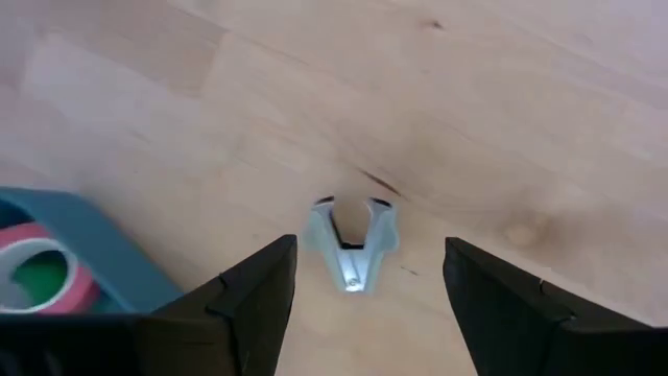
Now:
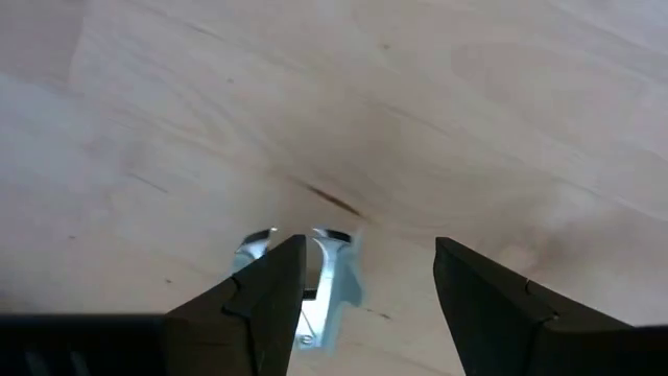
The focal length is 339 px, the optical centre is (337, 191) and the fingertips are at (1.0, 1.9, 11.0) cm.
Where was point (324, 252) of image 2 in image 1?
[370, 213]
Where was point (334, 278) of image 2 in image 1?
[377, 234]
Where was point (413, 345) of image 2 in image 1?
[438, 299]
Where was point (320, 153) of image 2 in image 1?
[373, 146]
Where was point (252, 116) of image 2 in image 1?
[327, 120]
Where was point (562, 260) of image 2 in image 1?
[559, 239]
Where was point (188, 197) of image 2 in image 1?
[275, 173]
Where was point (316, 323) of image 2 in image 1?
[361, 270]
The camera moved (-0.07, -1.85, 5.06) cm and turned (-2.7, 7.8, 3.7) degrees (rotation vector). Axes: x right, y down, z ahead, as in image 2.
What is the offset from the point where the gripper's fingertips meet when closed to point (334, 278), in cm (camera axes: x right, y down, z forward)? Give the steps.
In image 1: (377, 234)
Lens distortion: small
With the camera's turn undone = (377, 234) rotated by (2.7, -7.8, -3.7) degrees = (333, 216)
Shift in y = 216 − 278 = -62 px
Pixels from centre = 216 − 191 = 25 px
Depth = (focal length × move down − pixels from centre × move ahead) ÷ shift = (339 × (-1.85) − 25 × 5.06) ÷ (-62) = (-627.15 − 126.5) ÷ (-62) = -753.65 ÷ (-62) = 12.2 cm
Right of the camera = (x − centre x) × depth ÷ focal length = (334 − 337) × 12.2 ÷ 339 = -0.1 cm
Down from the camera = (y − centre y) × depth ÷ focal length = (278 − 191) × 12.2 ÷ 339 = 3.1 cm
From the fingertips = (right, down, depth) − fingertips = (-0.1, 3.1, 12.2) − (1.0, 1.9, 11.0) = (-1.1, 1.2, 1.2) cm
If I closed now, would that point be between the fingertips? maybe
